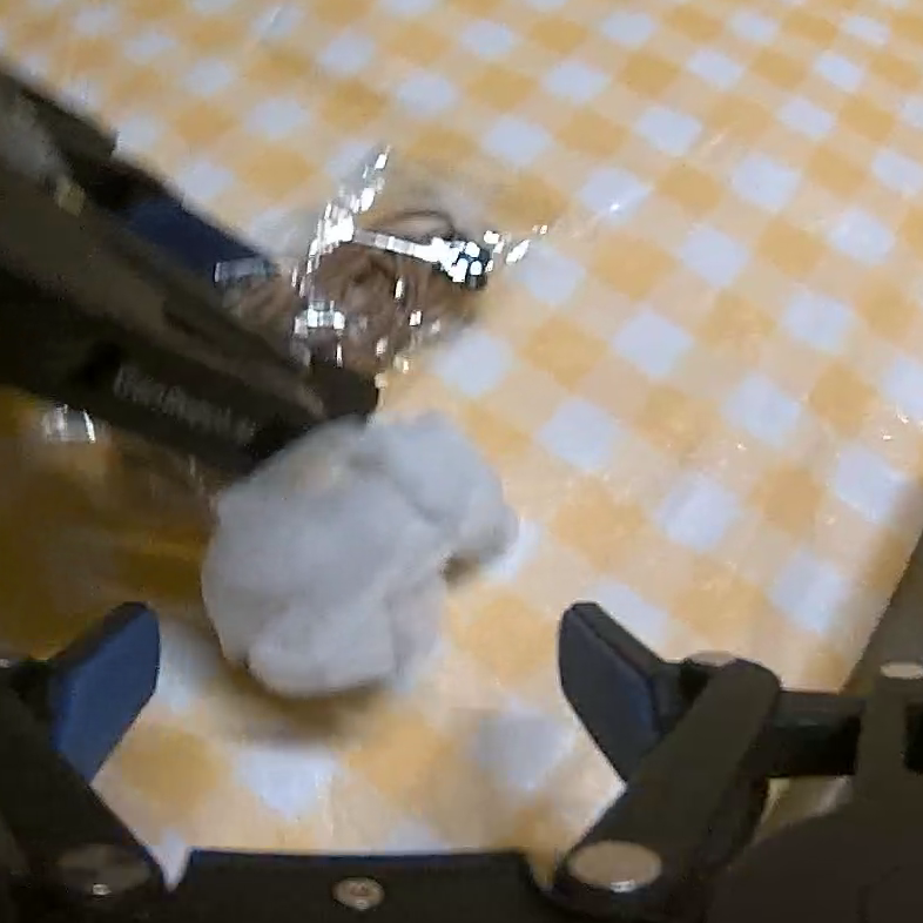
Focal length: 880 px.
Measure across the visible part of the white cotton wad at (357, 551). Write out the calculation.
Real span ≈ 6.7 cm
Edge pixels: (222, 645), (487, 462)
Apparent span = sqrt((487 - 222)^2 + (645 - 462)^2) = 322 px
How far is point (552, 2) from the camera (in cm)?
32.4
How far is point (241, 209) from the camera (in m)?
0.288
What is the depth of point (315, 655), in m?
0.166
